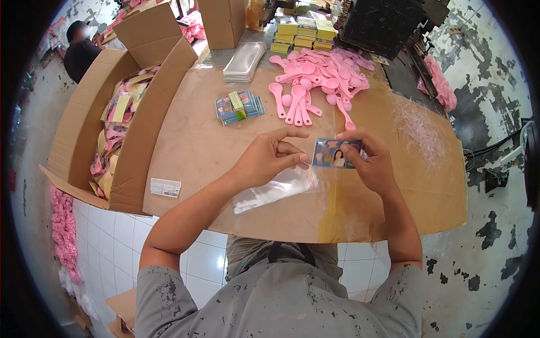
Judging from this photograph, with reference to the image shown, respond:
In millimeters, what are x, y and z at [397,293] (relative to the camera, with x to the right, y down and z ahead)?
(234, 239, 198)

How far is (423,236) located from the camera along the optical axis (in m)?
0.36

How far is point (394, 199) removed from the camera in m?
0.27

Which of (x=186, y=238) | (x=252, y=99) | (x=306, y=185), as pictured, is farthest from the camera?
(x=252, y=99)

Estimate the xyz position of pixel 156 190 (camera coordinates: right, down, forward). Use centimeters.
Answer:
(-28.8, 5.6, 34.8)

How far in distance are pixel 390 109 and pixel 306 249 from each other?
517 millimetres

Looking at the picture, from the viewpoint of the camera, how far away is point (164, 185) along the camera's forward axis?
1.160 ft

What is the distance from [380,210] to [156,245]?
516 millimetres

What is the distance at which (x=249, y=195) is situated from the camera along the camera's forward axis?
0.36 meters

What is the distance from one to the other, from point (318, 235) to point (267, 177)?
0.18 metres

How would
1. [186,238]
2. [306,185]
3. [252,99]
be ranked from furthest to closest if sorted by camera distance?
1. [252,99]
2. [306,185]
3. [186,238]

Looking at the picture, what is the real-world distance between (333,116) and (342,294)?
0.48 metres

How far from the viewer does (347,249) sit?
3.673 feet

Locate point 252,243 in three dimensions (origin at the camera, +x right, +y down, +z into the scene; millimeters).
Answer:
(-71, 243, 513)

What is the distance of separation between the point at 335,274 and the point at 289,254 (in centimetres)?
17.5

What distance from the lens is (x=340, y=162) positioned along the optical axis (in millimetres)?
308

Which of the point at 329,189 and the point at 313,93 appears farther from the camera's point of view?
the point at 313,93

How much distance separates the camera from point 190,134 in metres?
0.39

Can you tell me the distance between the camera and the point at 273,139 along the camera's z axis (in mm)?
291

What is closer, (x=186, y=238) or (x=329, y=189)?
(x=186, y=238)

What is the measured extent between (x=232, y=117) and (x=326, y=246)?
1.645 ft

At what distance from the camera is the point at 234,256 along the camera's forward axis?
0.51 metres

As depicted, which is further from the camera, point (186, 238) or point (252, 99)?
point (252, 99)
